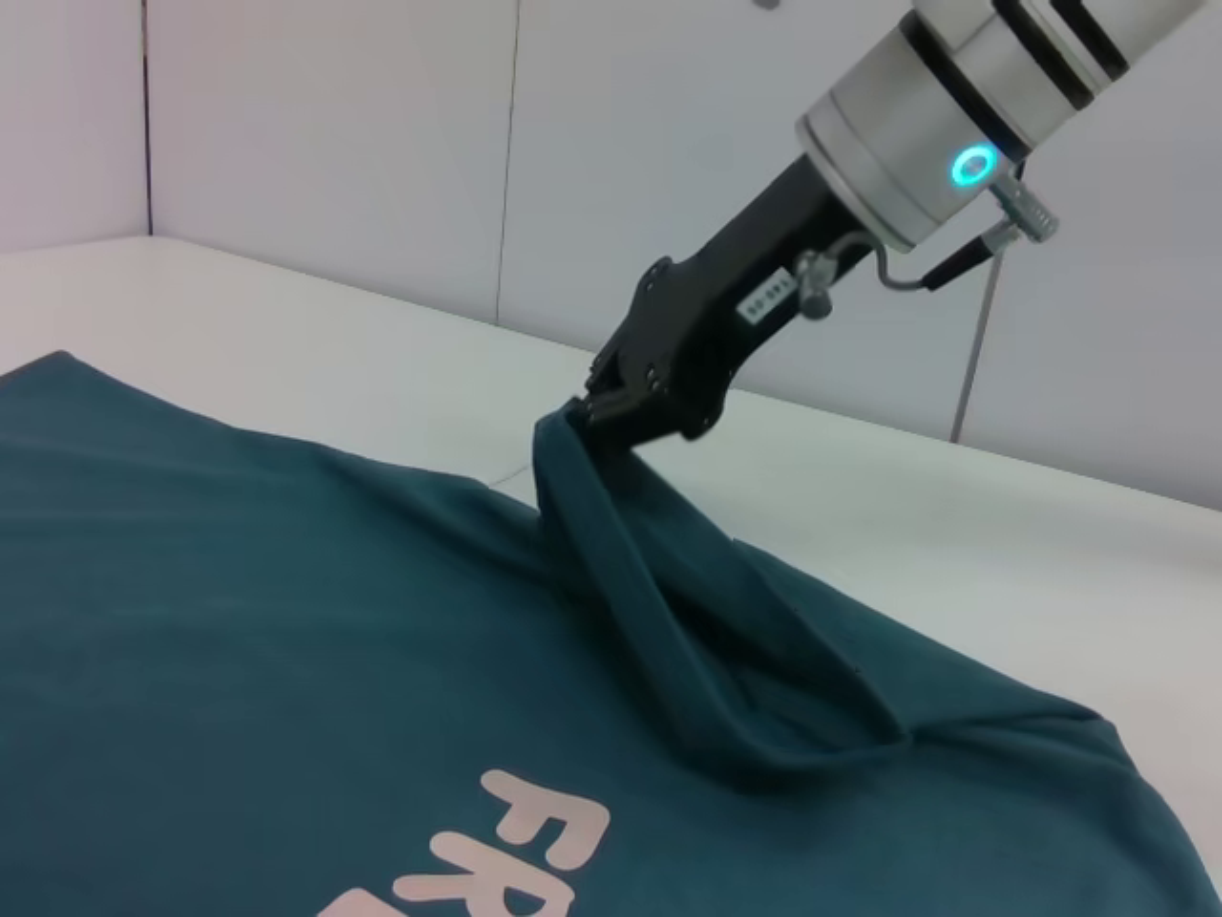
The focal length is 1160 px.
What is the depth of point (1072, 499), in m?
0.736
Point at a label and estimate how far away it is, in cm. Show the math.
Location: (778, 287)
Edges: (743, 318), (792, 275)
Size in the image = √((792 − 743)² + (318 − 275)²) = 65 px
Physical size ≈ 2.5 cm
Depth = focal length × physical size / size in the image = 1160 × 2.5 / 65 = 44.6 cm
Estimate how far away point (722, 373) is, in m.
0.483
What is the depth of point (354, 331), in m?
0.910
